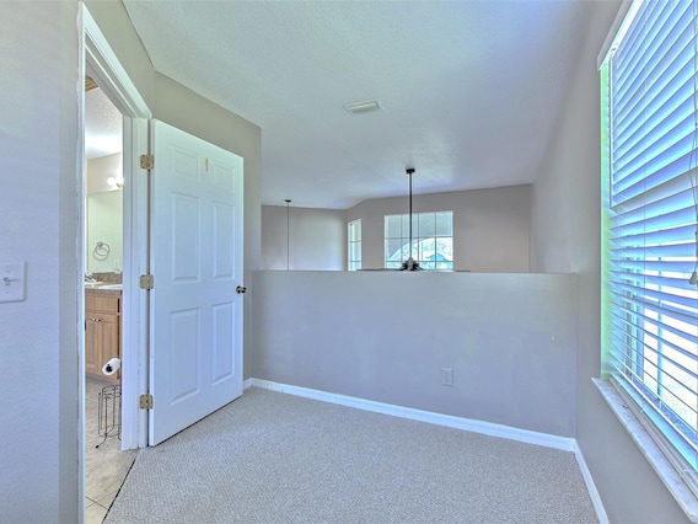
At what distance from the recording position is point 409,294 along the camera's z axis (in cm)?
268

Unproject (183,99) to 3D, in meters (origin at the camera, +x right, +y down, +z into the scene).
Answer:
(-1.24, -1.23, 2.61)

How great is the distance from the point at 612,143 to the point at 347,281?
1.98m

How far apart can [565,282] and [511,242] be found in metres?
3.79

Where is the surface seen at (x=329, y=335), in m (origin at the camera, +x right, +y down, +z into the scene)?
(-0.16, 0.63, 2.99)

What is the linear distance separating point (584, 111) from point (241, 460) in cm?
279

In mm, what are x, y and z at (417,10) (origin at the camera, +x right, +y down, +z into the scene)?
(347, -1274, 1747)

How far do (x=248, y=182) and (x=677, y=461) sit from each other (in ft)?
10.6

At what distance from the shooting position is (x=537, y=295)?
7.42 feet

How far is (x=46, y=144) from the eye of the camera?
3.80 feet

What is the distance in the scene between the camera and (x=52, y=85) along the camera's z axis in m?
1.17

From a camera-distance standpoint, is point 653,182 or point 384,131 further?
point 384,131

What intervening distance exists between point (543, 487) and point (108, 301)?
3708mm

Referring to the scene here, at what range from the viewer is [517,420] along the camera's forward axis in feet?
7.58

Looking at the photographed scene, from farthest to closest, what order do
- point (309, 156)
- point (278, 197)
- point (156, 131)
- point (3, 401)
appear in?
point (278, 197) > point (309, 156) > point (156, 131) > point (3, 401)

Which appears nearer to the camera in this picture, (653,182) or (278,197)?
(653,182)

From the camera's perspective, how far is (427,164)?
442cm

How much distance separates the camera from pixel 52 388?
1.18m

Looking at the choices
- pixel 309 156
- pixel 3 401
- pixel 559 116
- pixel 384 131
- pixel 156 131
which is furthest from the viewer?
pixel 309 156

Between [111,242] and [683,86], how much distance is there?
4937 millimetres

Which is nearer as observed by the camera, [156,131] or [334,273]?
[156,131]

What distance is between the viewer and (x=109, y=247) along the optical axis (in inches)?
164

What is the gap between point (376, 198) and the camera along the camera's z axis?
7072mm
